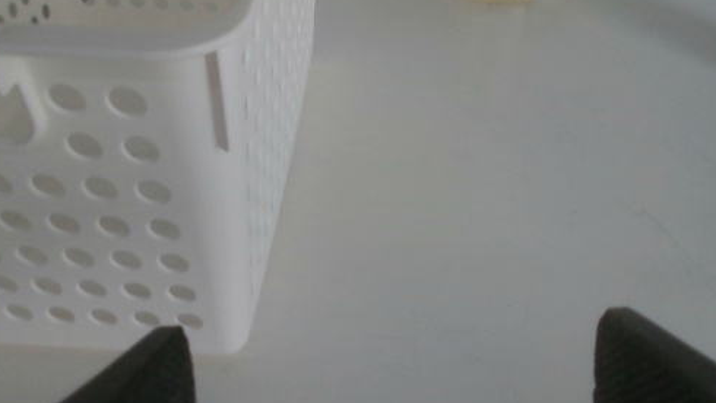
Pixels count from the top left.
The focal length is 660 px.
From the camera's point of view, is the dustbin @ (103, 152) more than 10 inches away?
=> no
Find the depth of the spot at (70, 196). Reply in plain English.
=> Relative to the camera, the spot at (70, 196) sits at a depth of 7.8 inches.
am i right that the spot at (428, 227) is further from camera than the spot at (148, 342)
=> yes
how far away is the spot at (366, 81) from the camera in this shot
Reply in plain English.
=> Seen from the camera, the spot at (366, 81) lies at a depth of 16.2 inches.
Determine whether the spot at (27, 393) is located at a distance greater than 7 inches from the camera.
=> yes
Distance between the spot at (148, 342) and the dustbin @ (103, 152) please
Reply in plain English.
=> The actual distance between the spot at (148, 342) and the dustbin @ (103, 152) is close to 3.7 inches.
